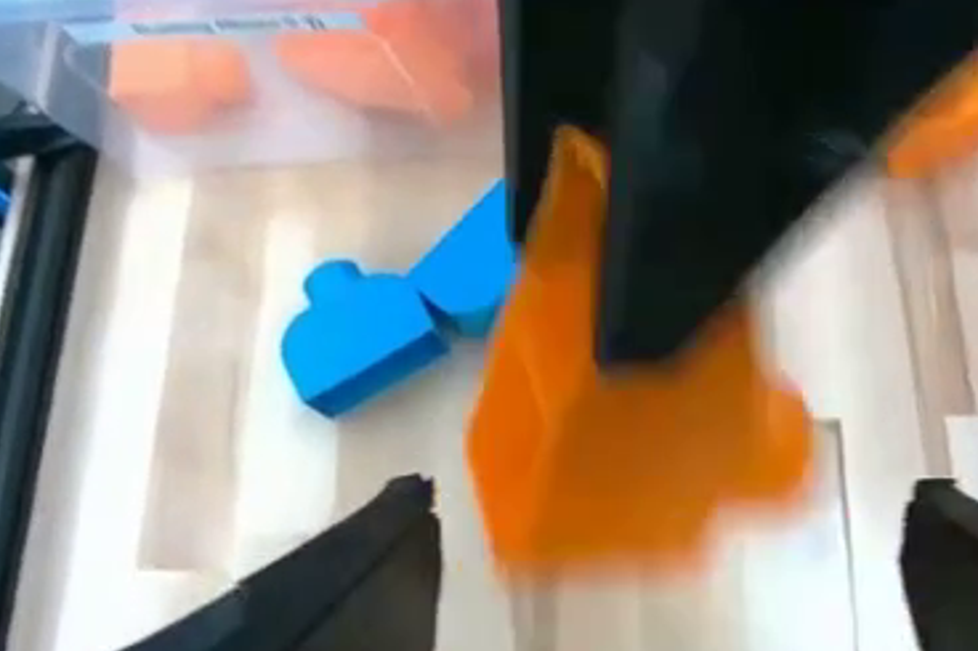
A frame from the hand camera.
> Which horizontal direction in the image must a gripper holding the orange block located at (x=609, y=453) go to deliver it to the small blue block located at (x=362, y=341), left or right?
left
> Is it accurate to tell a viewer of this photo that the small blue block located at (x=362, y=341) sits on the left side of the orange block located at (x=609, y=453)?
yes
